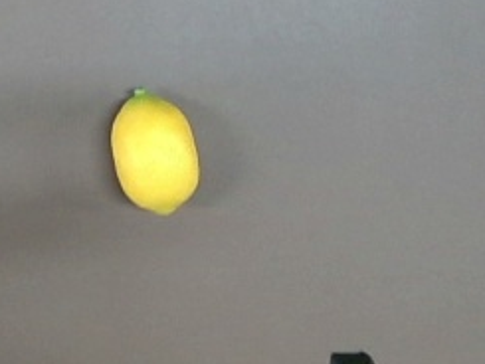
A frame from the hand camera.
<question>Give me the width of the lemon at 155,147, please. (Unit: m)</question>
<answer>0.060 m.</answer>
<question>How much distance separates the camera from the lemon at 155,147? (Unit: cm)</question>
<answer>53.8 cm.</answer>
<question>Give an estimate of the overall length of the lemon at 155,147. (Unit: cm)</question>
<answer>9.1 cm.</answer>
